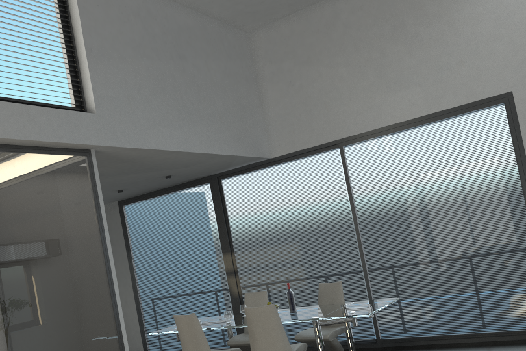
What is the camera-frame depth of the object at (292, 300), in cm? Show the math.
Opposite edges: (288, 282), (293, 313)
Physical span across the line of sight ~ 34.4 cm
Span in pixels = sqrt((293 - 288)**2 + (313 - 282)**2) = 31 px
Focal length ~ 580 px
Depth = focal length * physical span / span in pixels = 580 * 34.4 / 31 = 643.6 cm
